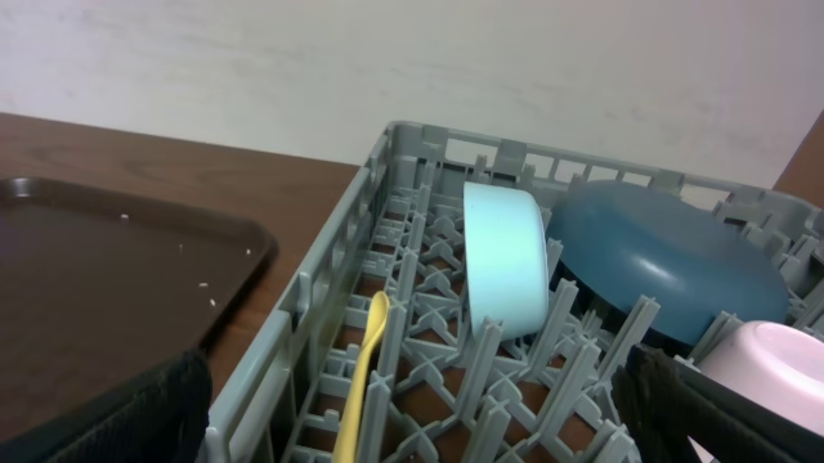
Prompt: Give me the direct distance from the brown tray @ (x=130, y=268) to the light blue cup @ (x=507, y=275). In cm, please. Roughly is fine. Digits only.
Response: 32

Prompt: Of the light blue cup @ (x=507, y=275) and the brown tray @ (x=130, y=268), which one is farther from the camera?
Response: brown tray

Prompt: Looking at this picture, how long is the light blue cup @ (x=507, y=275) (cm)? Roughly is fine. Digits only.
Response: 10

